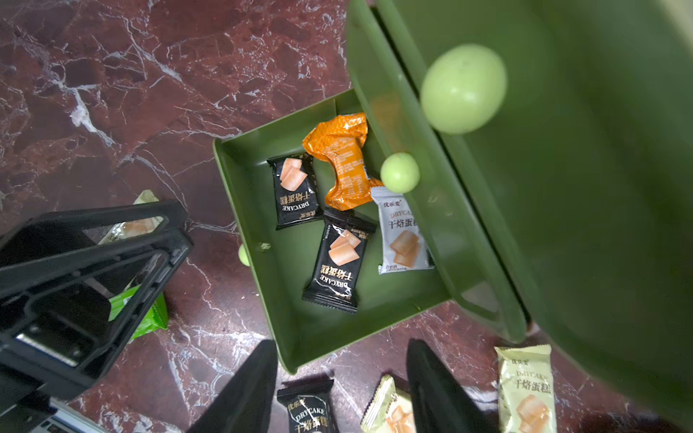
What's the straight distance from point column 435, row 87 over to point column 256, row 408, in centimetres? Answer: 10.7 centimetres
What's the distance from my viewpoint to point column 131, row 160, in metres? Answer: 0.278 metres
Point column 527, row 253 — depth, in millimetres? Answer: 88 millimetres
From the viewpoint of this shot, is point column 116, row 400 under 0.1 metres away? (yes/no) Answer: no
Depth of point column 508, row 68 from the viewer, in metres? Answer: 0.068 metres
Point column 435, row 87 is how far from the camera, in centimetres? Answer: 7.4 centimetres
